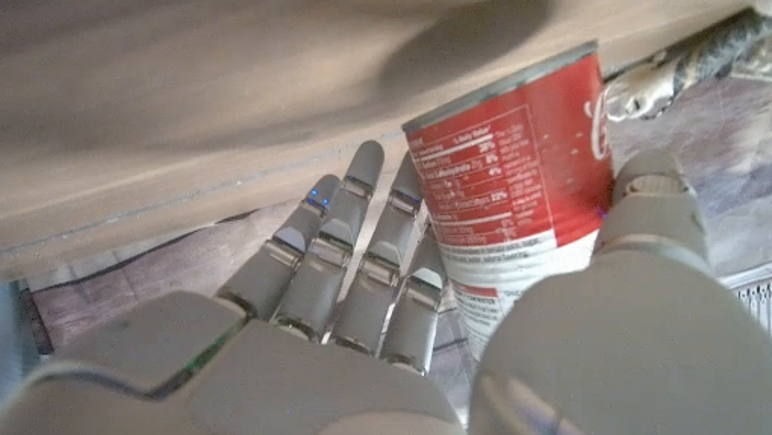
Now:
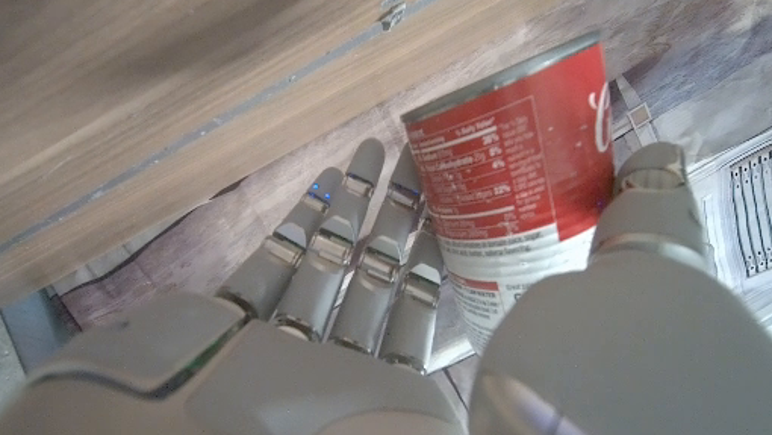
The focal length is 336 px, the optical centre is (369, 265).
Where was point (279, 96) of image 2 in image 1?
[322, 160]
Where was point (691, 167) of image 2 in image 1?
hidden
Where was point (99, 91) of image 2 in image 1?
[159, 155]
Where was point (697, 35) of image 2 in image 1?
[703, 168]
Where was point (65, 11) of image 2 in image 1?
[164, 102]
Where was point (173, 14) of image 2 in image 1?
[264, 107]
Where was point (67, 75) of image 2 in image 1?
[136, 143]
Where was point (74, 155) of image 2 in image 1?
[107, 195]
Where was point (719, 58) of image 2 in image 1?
[721, 192]
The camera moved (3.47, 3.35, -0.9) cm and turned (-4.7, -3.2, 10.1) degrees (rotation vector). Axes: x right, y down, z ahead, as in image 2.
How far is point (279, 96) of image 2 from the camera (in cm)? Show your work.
Same point in image 1: (322, 160)
Lens distortion: small, but non-square pixels can throw off triangulation
Estimated depth ≈ 26.9 cm
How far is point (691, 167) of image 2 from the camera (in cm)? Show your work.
Same point in image 1: hidden, so can't triangulate
Estimated depth ≈ 47.8 cm
